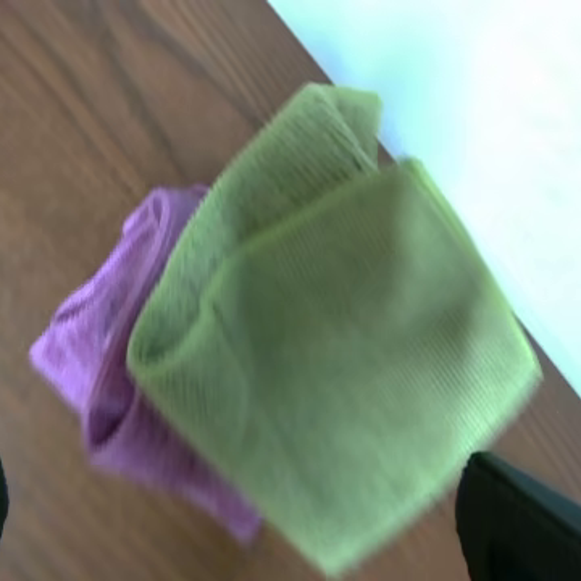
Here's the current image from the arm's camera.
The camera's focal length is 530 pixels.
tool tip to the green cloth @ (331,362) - 11.7 cm.
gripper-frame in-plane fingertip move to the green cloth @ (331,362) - Right 4.1 cm, down 4.2 cm.
